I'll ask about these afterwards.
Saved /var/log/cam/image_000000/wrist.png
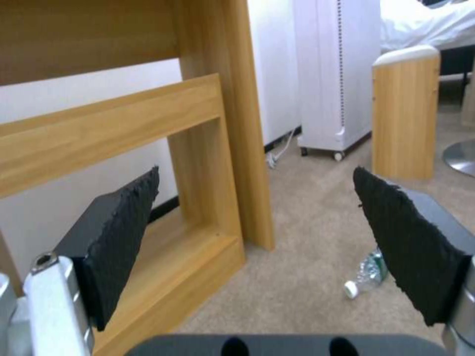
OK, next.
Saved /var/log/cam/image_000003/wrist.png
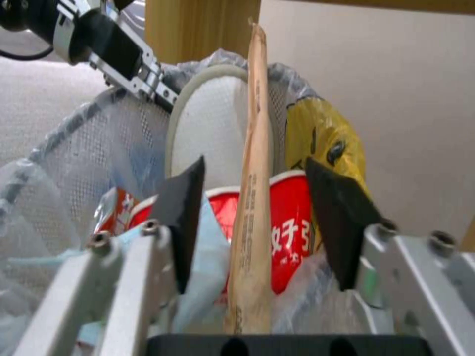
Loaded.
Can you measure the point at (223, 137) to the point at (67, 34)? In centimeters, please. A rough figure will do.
Approx. 15 cm.
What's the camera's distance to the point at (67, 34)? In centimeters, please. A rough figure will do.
Approx. 20 cm.
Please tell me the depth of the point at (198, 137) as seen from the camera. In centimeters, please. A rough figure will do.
Approx. 18 cm.
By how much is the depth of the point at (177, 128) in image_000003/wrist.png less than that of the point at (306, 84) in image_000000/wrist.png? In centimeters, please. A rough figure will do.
121 cm.
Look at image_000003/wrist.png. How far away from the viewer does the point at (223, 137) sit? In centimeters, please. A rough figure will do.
Approx. 17 cm.
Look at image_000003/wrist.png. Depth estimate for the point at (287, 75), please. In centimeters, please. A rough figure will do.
Approx. 18 cm.
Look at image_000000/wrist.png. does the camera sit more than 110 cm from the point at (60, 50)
No.
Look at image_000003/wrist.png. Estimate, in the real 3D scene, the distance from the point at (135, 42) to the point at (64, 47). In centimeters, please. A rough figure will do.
Approx. 6 cm.
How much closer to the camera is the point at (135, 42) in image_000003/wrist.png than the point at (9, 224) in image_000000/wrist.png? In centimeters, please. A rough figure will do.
65 cm.
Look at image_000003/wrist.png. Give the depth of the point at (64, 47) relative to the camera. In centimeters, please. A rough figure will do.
Approx. 21 cm.
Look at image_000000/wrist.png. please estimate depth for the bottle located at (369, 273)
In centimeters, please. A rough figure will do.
Approx. 62 cm.
